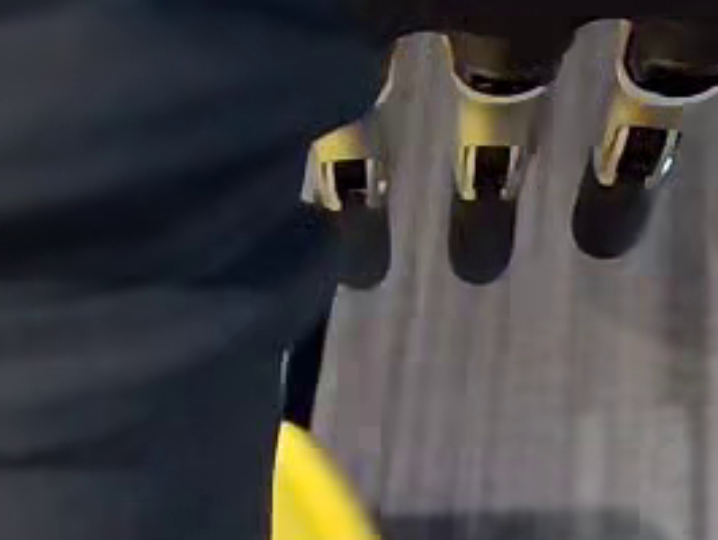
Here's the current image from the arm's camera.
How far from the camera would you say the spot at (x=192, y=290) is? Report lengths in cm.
5.6

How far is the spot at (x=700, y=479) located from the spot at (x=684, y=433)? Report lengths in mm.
40

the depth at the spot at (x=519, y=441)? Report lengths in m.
0.686

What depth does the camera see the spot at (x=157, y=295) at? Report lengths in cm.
5.5

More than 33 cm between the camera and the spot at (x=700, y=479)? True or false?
true

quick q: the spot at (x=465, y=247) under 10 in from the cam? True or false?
true

